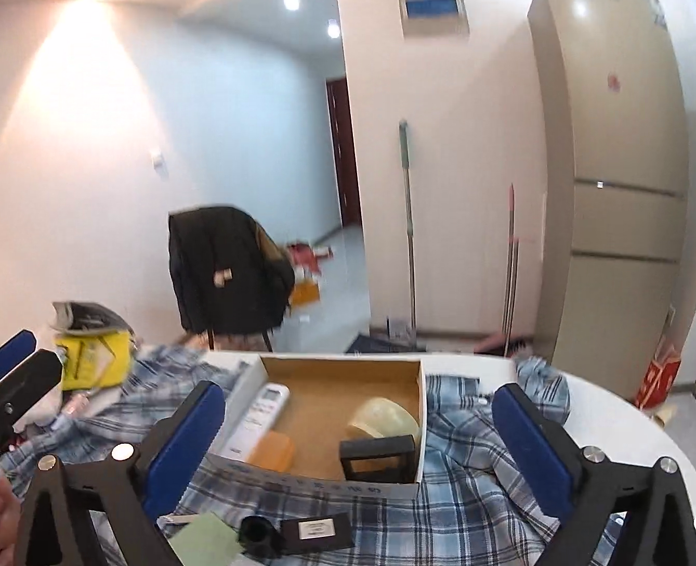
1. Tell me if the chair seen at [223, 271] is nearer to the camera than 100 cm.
no
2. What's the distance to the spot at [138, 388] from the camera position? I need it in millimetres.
It's about 445 mm away.
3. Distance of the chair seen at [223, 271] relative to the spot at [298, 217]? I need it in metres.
Somewhere around 2.130 m.
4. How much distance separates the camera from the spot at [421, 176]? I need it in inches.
57.4 in or so.
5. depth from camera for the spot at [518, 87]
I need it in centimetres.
Looks like 110.9 cm.
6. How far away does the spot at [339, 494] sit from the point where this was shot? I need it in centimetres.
The camera is 27.5 cm from the spot at [339, 494].
